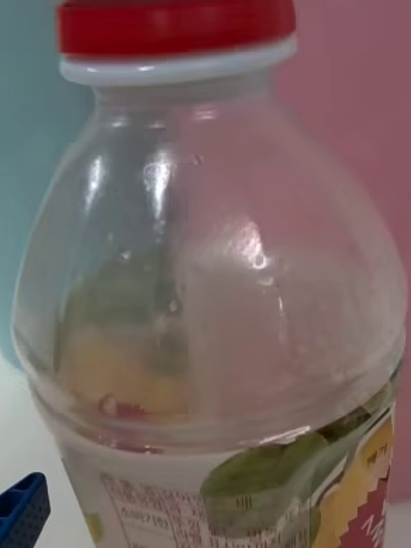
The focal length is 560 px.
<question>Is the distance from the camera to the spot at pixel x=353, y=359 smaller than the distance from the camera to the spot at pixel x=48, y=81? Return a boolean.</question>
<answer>True</answer>
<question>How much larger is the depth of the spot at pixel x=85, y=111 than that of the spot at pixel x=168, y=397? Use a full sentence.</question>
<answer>The additional distance from the camera to the spot at pixel x=85, y=111, beyond the spot at pixel x=168, y=397, is 164 millimeters.</answer>
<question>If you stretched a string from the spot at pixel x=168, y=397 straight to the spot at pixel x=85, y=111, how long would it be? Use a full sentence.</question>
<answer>Measured in 3D, the distance from the spot at pixel x=168, y=397 to the spot at pixel x=85, y=111 is 189 millimeters.</answer>
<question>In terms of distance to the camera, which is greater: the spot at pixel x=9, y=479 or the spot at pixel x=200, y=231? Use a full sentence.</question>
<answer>Ranking the spot at pixel x=9, y=479 and the spot at pixel x=200, y=231 by depth, the farther comes out as the spot at pixel x=9, y=479.</answer>
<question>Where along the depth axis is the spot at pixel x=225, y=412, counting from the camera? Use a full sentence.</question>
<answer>The camera sees the spot at pixel x=225, y=412 at a depth of 75 millimeters.</answer>
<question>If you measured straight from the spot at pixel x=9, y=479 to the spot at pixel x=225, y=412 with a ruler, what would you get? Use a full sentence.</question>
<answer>The distance separating the spot at pixel x=9, y=479 and the spot at pixel x=225, y=412 is roughly 217 millimeters.</answer>
